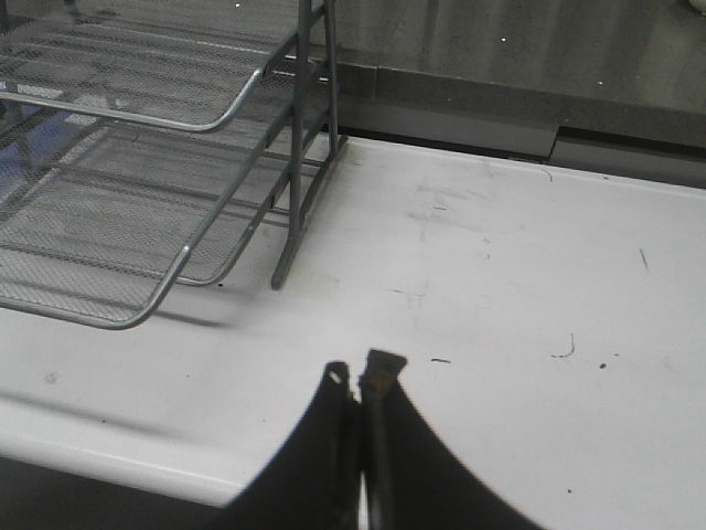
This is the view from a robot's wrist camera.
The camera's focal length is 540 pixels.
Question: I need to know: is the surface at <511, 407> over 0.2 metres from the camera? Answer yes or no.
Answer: Yes.

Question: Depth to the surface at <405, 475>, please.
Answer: About 0.072 metres.

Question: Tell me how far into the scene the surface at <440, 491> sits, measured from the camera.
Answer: About 0.067 metres.

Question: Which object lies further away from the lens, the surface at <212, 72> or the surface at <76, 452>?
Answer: The surface at <212, 72>.

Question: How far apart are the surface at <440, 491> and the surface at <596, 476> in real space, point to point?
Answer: About 0.353 metres.

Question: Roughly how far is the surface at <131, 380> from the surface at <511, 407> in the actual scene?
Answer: About 0.277 metres.

